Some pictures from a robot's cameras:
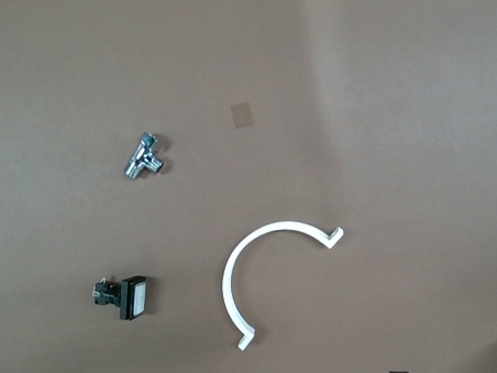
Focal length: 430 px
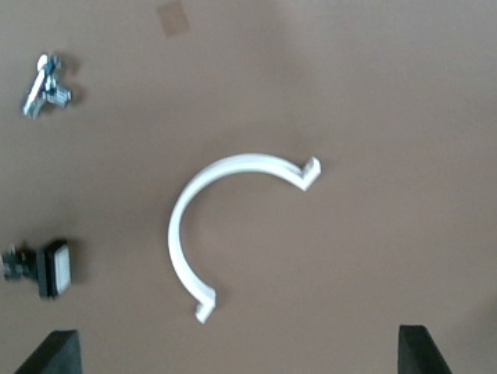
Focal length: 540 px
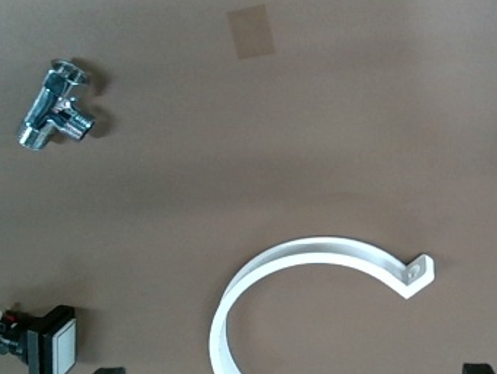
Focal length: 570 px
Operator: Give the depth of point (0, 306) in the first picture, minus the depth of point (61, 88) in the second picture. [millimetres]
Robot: 82 mm
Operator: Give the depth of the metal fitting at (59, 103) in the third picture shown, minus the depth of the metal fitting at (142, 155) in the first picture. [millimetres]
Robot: -180 mm
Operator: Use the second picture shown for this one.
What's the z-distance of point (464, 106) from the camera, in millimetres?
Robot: 513 mm
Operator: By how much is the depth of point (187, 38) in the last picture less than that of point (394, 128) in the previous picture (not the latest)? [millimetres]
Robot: 167 mm
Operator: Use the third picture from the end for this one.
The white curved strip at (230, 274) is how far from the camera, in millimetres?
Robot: 541 mm
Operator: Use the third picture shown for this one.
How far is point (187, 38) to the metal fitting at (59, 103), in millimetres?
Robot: 90 mm
